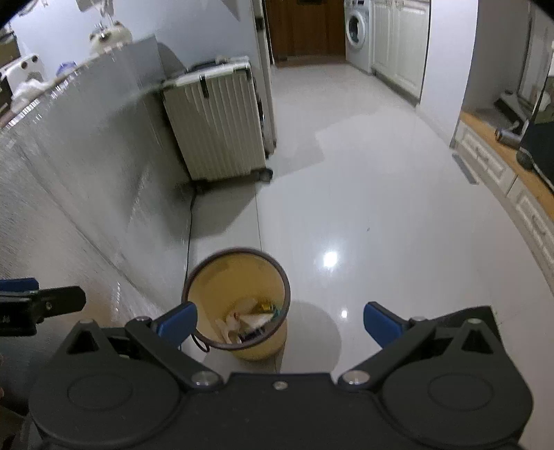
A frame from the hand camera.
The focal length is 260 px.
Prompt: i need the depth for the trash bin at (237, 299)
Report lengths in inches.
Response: 30.2 inches

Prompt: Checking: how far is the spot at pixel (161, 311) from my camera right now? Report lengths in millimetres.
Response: 661 millimetres

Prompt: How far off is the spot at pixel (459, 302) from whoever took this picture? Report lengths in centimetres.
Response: 72.4 centimetres

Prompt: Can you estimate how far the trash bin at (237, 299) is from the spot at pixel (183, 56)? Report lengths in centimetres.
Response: 99.9 centimetres

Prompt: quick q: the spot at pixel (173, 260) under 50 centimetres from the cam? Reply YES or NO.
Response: NO

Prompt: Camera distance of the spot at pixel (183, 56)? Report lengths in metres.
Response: 0.825 metres

